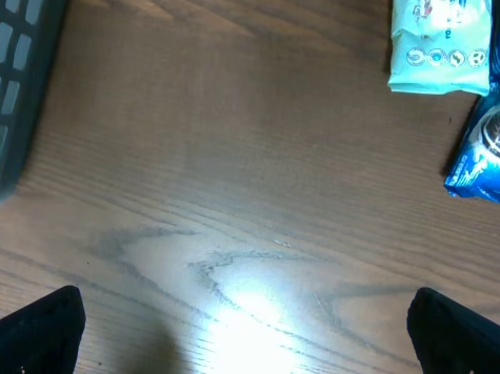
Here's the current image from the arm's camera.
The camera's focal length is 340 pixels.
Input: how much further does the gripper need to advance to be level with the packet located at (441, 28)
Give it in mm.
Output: 213
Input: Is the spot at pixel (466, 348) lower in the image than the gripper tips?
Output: yes
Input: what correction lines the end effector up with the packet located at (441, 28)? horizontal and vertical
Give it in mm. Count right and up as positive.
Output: [+151, +66]
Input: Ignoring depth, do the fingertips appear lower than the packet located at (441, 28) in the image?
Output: yes
